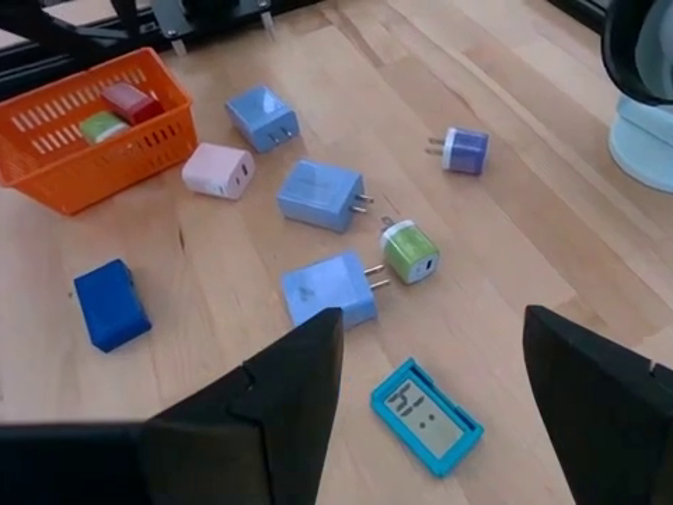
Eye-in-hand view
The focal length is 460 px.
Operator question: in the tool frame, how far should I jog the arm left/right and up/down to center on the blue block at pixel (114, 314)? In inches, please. Left: 8.1 inches / down: 3.8 inches
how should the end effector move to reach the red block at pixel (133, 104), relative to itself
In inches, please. Left: 9.4 inches / up: 1.4 inches / forward: 12.6 inches
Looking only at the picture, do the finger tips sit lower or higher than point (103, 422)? Higher
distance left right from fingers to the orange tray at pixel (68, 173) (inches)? Left: 10.5 inches
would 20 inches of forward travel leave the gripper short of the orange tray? No
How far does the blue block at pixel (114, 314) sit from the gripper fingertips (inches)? 11.5 inches
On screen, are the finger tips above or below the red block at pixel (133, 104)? Below
